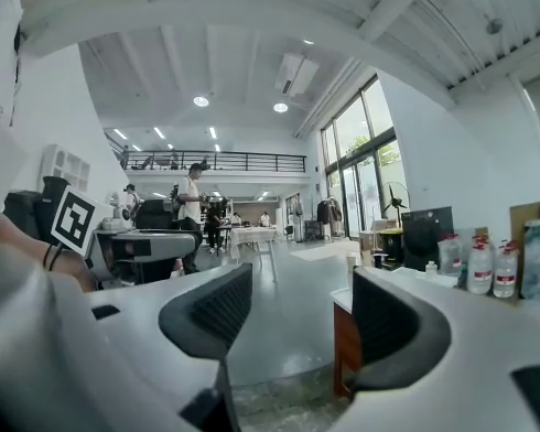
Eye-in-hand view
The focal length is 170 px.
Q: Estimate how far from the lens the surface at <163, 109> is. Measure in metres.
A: 6.01 metres
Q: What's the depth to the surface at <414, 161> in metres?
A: 2.15 metres
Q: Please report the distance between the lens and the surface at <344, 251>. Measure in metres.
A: 3.60 metres
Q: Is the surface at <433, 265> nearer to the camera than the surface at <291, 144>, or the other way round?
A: The surface at <433, 265>
